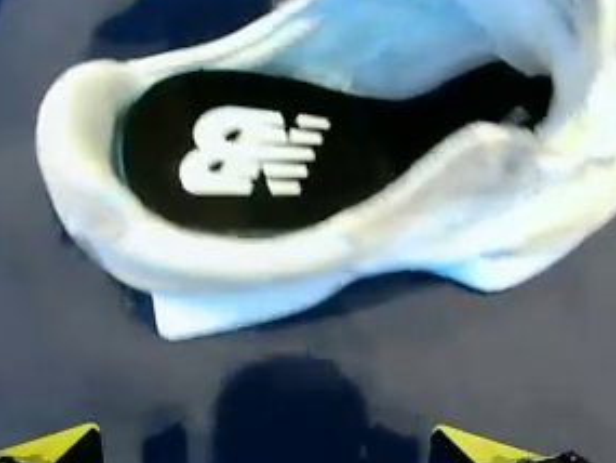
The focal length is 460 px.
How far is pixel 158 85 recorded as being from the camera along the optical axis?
137 mm

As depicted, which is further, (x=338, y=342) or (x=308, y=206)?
(x=338, y=342)

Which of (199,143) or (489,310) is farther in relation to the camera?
(489,310)

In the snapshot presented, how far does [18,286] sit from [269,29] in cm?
18.3

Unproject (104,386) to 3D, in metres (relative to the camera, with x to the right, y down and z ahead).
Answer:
(-0.097, 0.073, 0.193)

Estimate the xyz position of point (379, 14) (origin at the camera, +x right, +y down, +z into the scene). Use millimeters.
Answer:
(25, -74, 142)

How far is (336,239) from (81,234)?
0.237ft

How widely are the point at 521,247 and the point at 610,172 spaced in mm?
57

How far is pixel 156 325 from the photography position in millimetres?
202

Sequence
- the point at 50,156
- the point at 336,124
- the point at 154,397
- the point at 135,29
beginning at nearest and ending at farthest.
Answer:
the point at 50,156
the point at 336,124
the point at 154,397
the point at 135,29

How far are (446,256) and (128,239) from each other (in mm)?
107

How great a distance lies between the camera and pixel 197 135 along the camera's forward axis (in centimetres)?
14.4

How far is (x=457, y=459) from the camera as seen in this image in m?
0.091

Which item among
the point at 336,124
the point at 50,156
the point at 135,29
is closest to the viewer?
the point at 50,156

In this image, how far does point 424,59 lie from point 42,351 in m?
0.223

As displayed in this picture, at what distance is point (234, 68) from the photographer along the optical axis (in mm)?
150

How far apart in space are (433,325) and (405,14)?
0.136m

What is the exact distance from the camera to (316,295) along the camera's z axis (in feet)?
0.630

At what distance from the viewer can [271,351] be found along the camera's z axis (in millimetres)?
200

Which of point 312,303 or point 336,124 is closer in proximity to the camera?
point 336,124

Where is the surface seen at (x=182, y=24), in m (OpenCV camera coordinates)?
(-0.075, -0.130, 0.256)

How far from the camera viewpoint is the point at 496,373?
0.198 m

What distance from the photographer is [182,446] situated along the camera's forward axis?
186 millimetres
